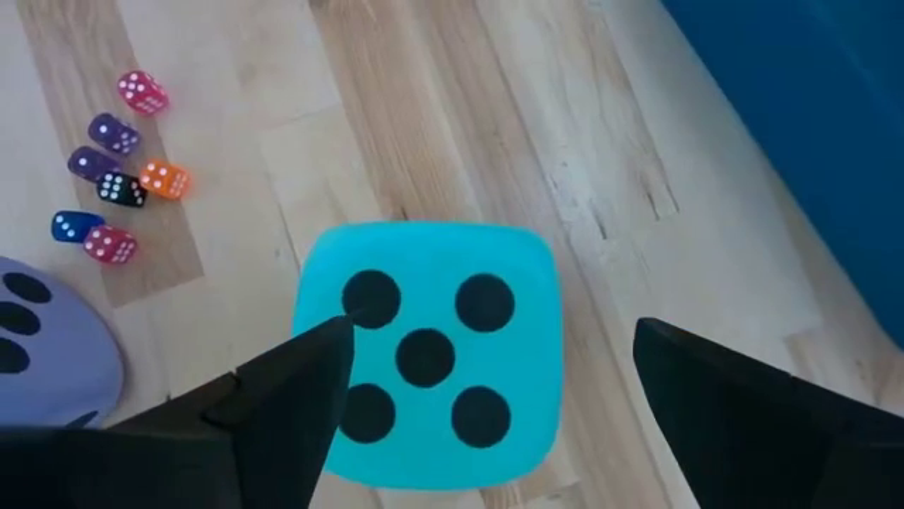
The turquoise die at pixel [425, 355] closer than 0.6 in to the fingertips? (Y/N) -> N
